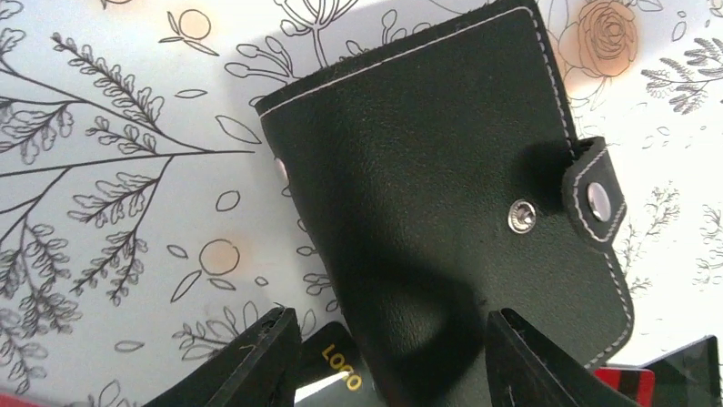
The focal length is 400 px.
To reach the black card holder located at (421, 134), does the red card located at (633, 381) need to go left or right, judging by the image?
left
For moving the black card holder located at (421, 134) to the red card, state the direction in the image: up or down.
down
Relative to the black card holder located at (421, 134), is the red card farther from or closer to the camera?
farther
